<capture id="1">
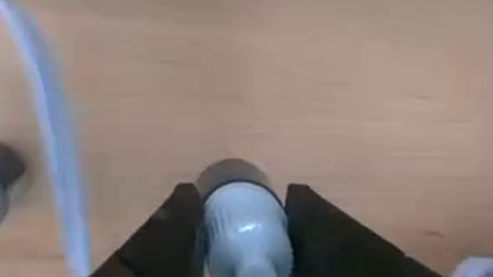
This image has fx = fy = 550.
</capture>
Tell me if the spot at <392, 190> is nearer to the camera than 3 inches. nope
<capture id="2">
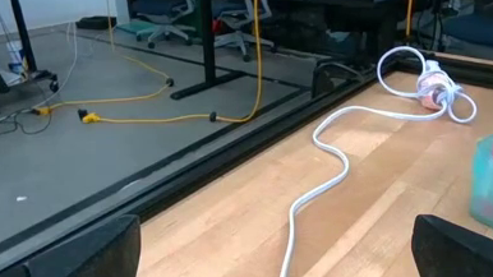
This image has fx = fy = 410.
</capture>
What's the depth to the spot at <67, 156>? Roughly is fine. 84 inches
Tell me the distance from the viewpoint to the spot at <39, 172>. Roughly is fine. 78 inches
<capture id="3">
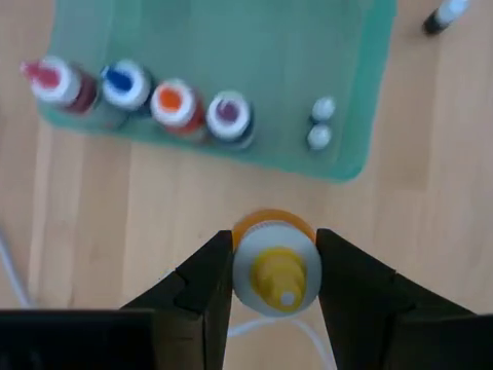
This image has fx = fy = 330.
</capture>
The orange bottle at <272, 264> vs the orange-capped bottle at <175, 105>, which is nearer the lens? the orange bottle
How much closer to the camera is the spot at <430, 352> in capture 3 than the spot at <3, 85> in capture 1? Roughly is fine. 4 inches
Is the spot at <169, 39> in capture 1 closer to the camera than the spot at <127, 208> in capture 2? yep
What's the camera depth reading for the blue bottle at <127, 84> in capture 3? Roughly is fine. 9 inches
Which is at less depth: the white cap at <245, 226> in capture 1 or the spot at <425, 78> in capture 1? the white cap at <245, 226> in capture 1
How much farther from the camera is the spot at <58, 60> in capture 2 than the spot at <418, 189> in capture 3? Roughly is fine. 134 inches
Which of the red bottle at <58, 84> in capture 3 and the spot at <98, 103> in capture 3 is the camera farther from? the spot at <98, 103> in capture 3
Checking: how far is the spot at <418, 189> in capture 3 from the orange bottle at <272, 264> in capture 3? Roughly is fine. 11 inches
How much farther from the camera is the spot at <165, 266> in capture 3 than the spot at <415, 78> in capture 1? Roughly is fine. 7 inches
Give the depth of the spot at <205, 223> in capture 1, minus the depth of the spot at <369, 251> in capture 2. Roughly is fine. -9 inches
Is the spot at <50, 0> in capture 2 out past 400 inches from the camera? nope
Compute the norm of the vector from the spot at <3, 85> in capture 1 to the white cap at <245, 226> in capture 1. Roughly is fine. 3 inches
